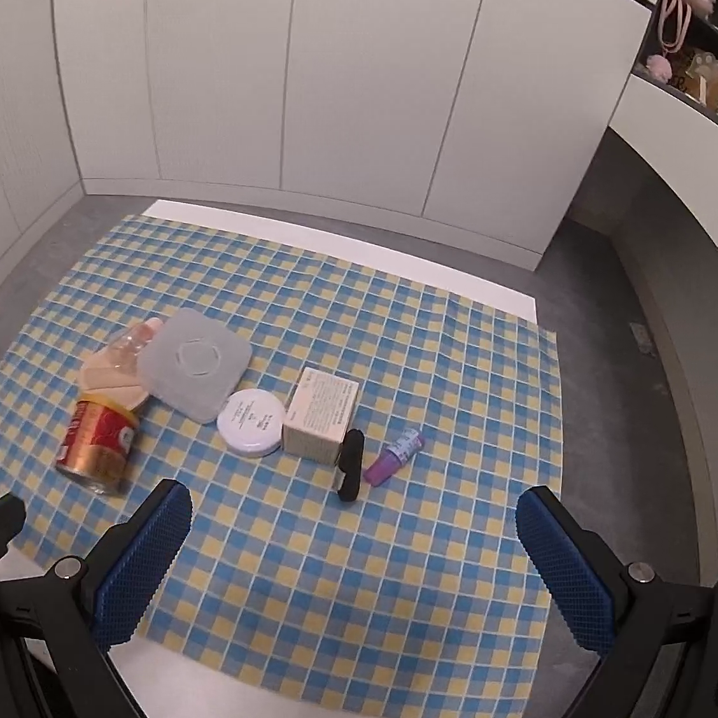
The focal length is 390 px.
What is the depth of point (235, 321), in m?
0.38
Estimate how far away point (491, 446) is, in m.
0.33
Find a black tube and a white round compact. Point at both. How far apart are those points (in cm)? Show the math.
Black tube: pixel (351, 457), depth ≈ 26.0 cm
White round compact: pixel (251, 421), depth ≈ 30.1 cm
Difference across the image ≈ 8.1 cm
Depth difference = 30.1 − 26.0 = 4.1 cm
Total distance = √(difference across the image² + depth difference²) = √(8.1² + 4.1²) = 9.1 cm
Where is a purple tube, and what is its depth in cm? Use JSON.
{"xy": [394, 457], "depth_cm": 30.0}
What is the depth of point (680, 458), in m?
0.89
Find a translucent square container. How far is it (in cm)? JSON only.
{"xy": [195, 362], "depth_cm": 30.2}
